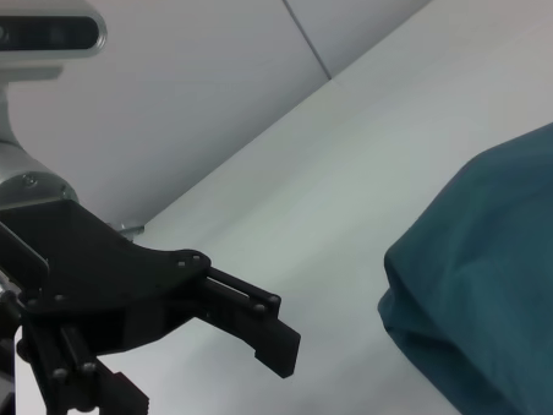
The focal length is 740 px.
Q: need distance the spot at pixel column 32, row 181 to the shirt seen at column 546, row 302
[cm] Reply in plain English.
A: Straight-line distance, the spot at pixel column 32, row 181 to the shirt seen at column 546, row 302: 24.8 centimeters.
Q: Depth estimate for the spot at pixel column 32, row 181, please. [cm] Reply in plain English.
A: The spot at pixel column 32, row 181 lies at roughly 34.3 centimeters from the camera.
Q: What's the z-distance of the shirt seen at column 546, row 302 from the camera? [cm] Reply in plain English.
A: The shirt seen at column 546, row 302 sits 35.4 centimeters from the camera.
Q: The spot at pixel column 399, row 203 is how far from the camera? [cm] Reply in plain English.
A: The camera sees the spot at pixel column 399, row 203 at a depth of 51.1 centimeters.
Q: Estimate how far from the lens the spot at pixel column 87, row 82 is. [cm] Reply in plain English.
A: Along the camera's viewing axis, the spot at pixel column 87, row 82 is 76.8 centimeters out.
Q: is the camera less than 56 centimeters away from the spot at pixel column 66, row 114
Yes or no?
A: No
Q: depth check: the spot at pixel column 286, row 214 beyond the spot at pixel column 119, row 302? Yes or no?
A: Yes
